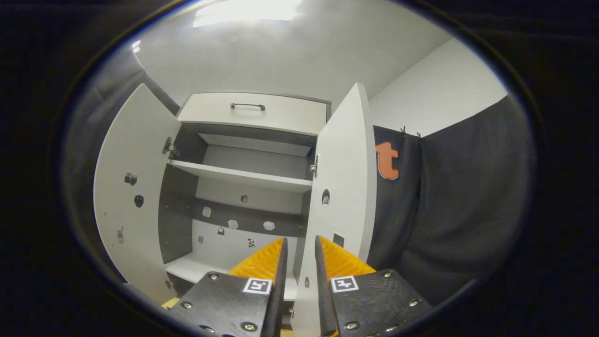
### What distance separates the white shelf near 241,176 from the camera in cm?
41.3 centimeters

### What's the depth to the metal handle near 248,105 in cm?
43.5 centimeters

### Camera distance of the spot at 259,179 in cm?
42.2 centimeters

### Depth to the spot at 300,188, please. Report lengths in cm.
49.4 centimeters

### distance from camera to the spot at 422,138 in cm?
77.2 centimeters

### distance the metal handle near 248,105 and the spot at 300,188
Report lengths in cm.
34.9 centimeters

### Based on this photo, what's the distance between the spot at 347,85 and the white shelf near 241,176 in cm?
174.1 centimeters

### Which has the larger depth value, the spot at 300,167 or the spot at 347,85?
The spot at 347,85

